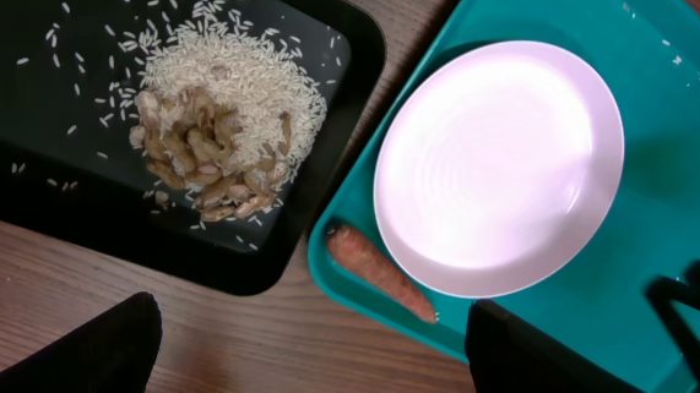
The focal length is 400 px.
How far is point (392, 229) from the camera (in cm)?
28.1
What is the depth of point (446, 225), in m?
0.30
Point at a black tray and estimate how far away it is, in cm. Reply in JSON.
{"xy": [1, 107], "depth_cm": 23.5}
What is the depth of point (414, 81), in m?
0.26
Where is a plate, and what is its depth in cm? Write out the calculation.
Position in the image: (503, 149)
Edge pixels: (401, 266), (595, 72)
Span in the image = sqrt((595 - 401)^2 + (266 - 72)^2) = 274 px
Physical span: about 18.9 cm
Depth = focal length * physical span / span in the image = 400 * 18.9 / 274 = 27.6 cm
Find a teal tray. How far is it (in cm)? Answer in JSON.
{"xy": [587, 1], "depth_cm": 26.9}
